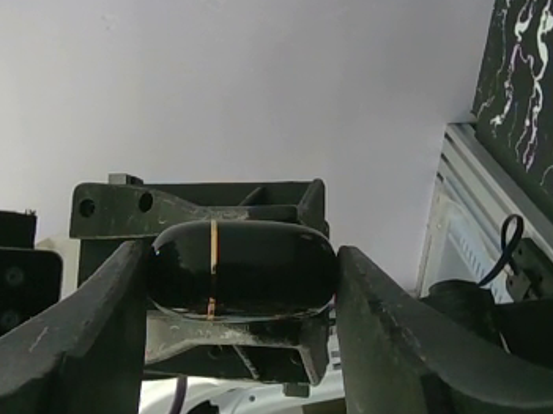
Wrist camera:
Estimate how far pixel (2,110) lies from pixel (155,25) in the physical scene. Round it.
Roughly 8 inches
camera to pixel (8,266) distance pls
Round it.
Roughly 10 inches
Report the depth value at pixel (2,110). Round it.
Roughly 27 inches
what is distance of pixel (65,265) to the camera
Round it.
Roughly 11 inches
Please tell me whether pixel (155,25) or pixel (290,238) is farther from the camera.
Pixel (155,25)
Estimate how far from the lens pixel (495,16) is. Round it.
Roughly 25 inches
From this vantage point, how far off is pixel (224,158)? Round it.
Roughly 30 inches
